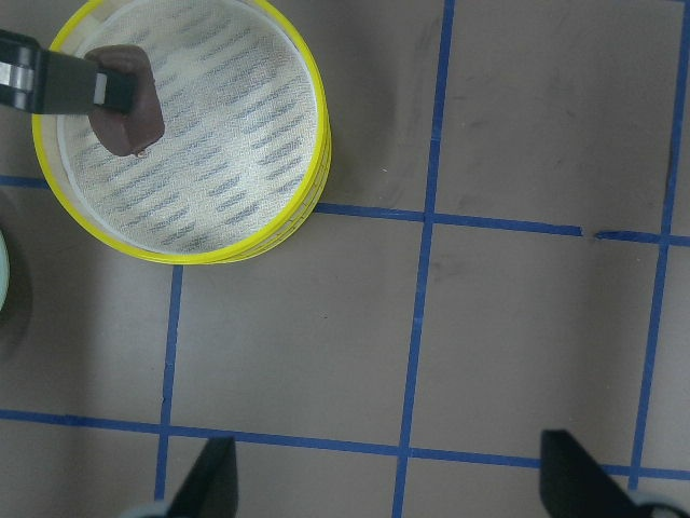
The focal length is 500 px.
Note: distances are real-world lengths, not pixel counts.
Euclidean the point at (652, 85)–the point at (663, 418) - 33.5 centimeters
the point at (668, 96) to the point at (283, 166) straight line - 38.9 centimeters
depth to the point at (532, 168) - 49.3 centimeters
